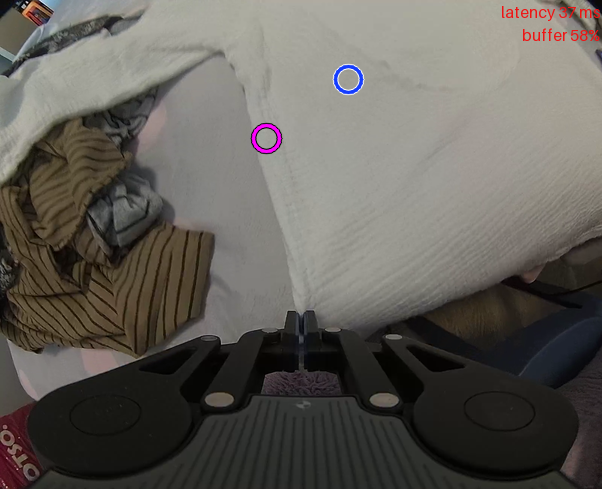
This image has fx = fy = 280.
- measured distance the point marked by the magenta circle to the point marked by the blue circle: 89mm
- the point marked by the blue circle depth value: 207mm
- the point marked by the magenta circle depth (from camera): 214mm
